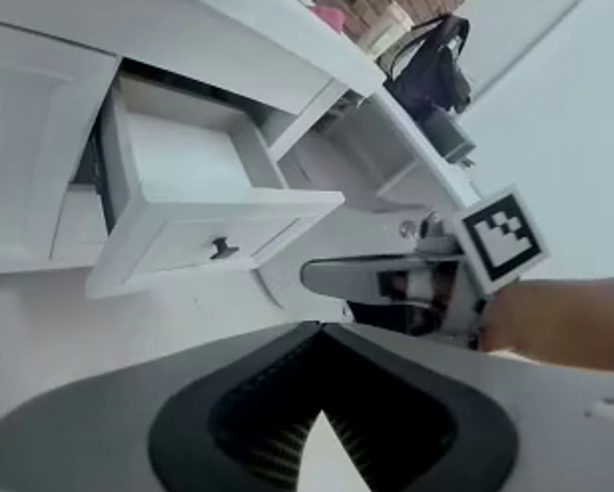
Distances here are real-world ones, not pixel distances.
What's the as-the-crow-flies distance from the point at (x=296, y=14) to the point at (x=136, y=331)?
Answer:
roughly 74.5 centimetres
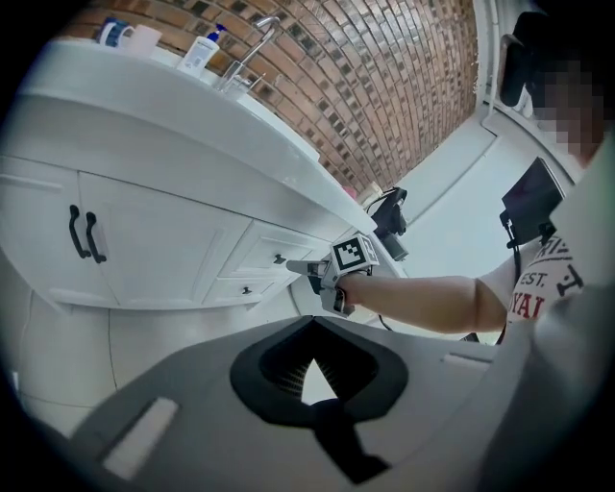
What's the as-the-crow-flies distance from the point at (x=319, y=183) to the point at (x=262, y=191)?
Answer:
roughly 9.5 centimetres
